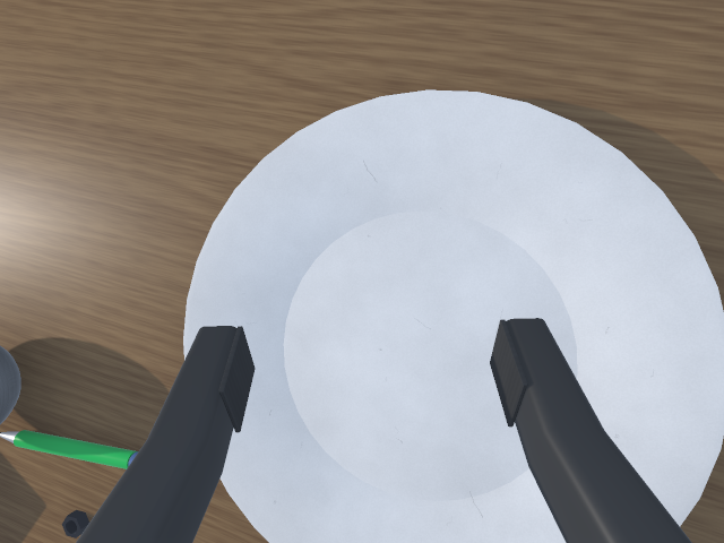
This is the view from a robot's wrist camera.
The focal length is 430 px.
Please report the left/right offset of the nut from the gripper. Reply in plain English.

18.5 cm left, more or less.

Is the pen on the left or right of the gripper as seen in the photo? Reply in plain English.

Going by the photo, left.

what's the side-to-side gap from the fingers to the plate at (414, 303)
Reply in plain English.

That's 2.4 cm right.

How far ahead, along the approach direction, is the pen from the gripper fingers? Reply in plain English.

6.2 cm.

